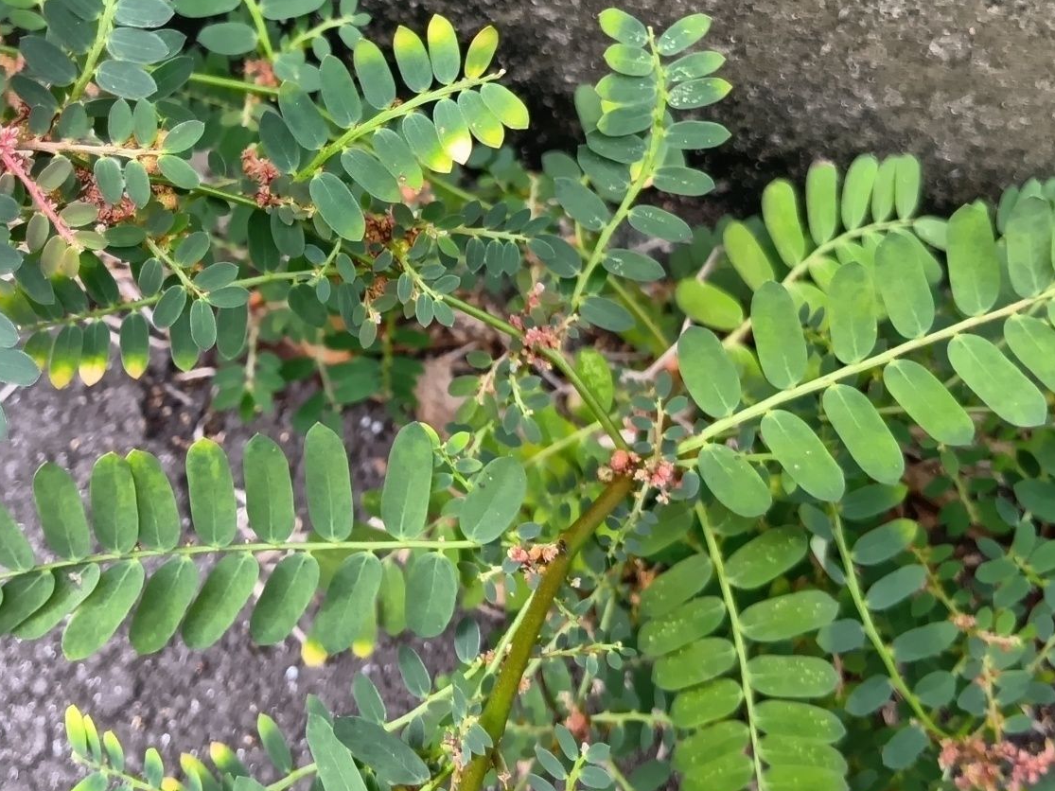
Along the camera's viewing axis, the plant stem at x=633, y=184 is 17.7 cm out.
Along the camera's viewing axis, the green leaflet at x=339, y=776 is 14.5 cm out.
Along the camera's viewing axis, the green stem at x=876, y=632 is 18.5 cm out.
Along the camera's viewing axis, point x=483, y=26 is 22.7 cm out.
